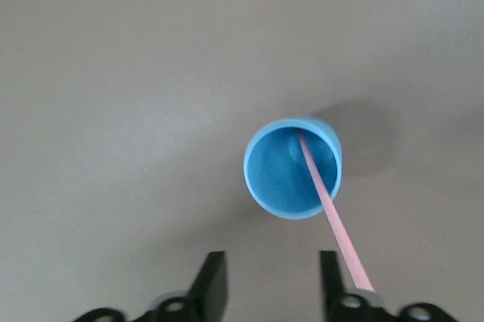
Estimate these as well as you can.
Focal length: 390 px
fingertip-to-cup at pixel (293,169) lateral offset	0.9 cm right
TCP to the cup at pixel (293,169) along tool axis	21.0 cm
